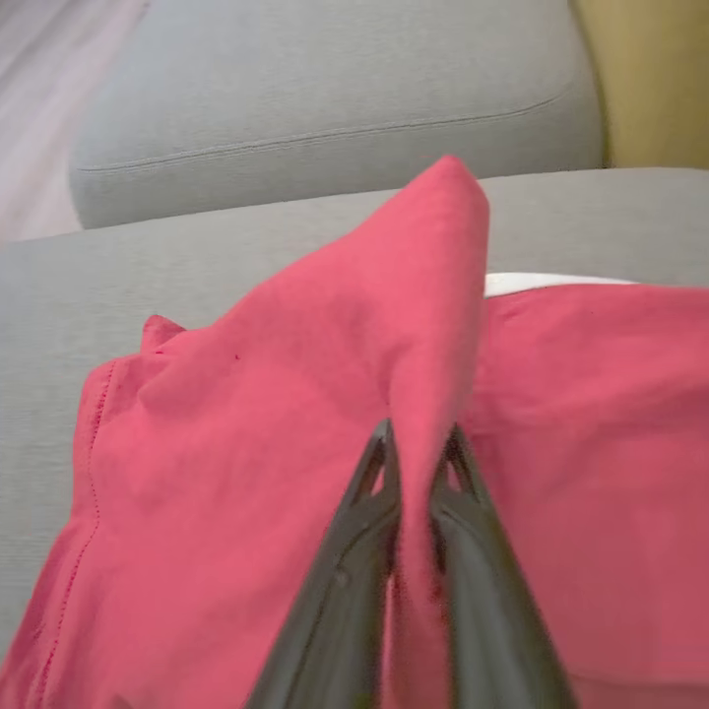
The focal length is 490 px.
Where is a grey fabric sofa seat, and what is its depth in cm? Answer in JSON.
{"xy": [272, 101], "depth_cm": 46.2}
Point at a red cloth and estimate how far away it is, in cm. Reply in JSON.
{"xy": [643, 402], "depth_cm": 17.5}
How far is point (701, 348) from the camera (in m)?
0.186
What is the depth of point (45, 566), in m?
0.196
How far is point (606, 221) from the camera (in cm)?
31.0
